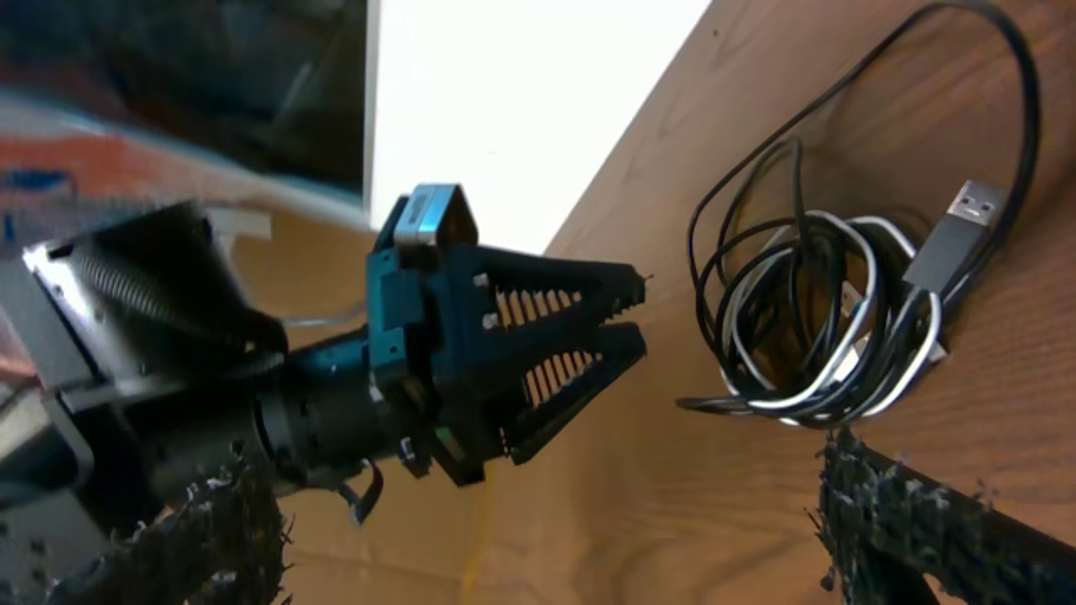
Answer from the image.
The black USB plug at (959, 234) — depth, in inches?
About 7 inches from the camera.
